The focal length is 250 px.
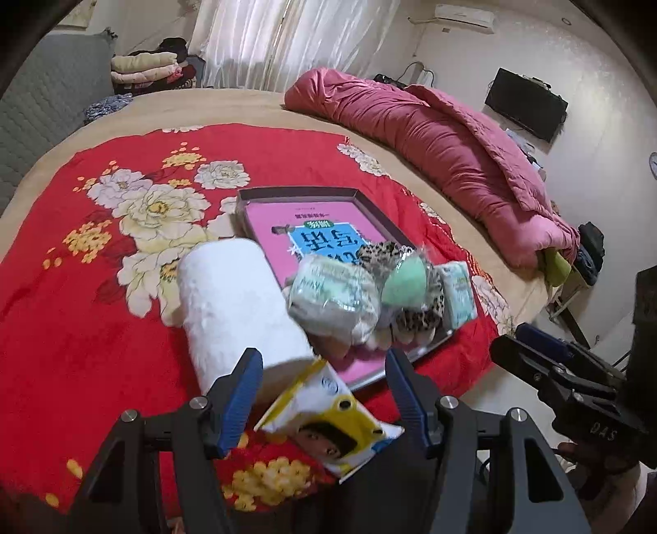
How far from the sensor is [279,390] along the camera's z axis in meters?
0.185

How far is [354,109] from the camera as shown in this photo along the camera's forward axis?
34.43 inches

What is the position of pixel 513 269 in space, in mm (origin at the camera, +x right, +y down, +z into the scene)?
(487, -47, 524)

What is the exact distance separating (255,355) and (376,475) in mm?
175

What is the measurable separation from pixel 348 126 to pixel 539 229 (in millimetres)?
859

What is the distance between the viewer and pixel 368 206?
1.401 feet

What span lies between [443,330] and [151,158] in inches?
24.66

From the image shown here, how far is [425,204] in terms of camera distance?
555mm

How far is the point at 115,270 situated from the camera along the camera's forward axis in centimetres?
22.2

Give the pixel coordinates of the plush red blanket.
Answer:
(82, 321)

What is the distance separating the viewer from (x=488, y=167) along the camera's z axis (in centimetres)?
56.4

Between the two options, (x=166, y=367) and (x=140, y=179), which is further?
(x=140, y=179)

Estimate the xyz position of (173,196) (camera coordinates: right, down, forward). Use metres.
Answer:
(-0.253, -0.150, 0.343)

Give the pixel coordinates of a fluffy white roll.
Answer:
[234, 304]

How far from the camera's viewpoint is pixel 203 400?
0.245 ft

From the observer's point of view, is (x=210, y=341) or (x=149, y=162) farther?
(x=149, y=162)

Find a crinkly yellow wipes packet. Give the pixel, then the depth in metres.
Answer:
(329,419), 0.173 metres

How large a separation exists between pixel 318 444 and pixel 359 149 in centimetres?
81.0

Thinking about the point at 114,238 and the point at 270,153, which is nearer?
the point at 114,238

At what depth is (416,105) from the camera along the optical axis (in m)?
0.741
